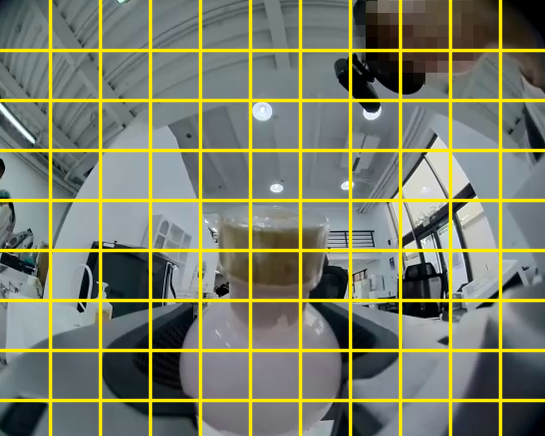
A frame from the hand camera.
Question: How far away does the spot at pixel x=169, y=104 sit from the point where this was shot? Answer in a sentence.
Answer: The image puts the spot at pixel x=169, y=104 at a depth of 3.8 ft.

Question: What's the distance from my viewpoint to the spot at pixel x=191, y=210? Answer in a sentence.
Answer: The camera is separated from the spot at pixel x=191, y=210 by 10.8 ft.

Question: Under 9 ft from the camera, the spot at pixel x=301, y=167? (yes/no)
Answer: No.

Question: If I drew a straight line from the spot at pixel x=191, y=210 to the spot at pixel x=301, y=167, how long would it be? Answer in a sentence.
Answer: From the spot at pixel x=191, y=210 to the spot at pixel x=301, y=167 it is 15.2 ft.

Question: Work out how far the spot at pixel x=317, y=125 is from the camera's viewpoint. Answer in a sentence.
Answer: The depth at the spot at pixel x=317, y=125 is 14.8 ft.

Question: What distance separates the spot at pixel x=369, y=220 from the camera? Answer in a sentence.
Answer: The image puts the spot at pixel x=369, y=220 at a depth of 21.0 ft.

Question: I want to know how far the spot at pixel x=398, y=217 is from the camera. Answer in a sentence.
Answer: The spot at pixel x=398, y=217 lies at roughly 16.0 ft from the camera.

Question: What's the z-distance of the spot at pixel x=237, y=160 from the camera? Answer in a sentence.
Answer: The depth of the spot at pixel x=237, y=160 is 19.4 ft.

